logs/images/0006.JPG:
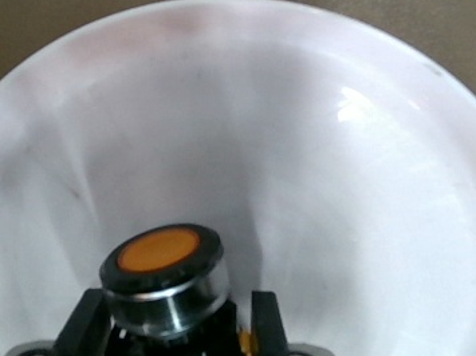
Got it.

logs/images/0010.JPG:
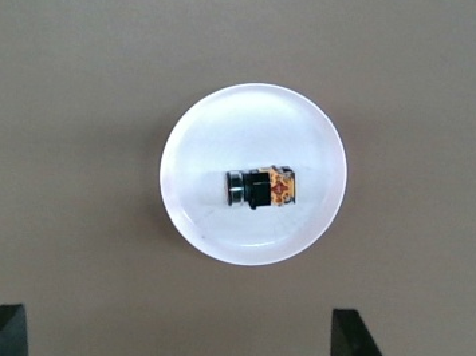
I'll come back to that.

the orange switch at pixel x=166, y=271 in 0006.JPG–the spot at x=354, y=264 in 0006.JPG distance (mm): 59
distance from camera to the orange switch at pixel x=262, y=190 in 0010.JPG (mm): 504
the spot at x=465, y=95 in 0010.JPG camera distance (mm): 534
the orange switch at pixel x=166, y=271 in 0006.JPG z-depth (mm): 129
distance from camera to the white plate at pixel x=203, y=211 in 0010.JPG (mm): 530
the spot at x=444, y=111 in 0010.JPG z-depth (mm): 535
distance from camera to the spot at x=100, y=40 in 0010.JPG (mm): 489
